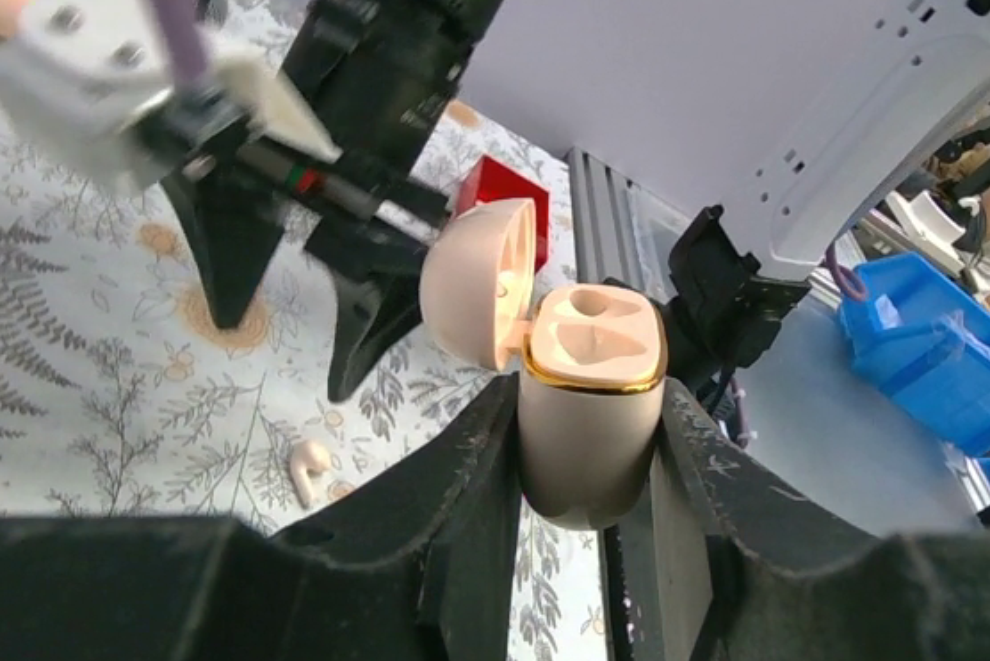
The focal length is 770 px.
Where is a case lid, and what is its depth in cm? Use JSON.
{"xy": [478, 264], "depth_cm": 11.1}
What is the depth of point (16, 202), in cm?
36.3
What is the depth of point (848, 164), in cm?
43.2
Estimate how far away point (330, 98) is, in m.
0.257
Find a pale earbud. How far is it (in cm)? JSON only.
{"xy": [310, 464], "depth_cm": 36.6}
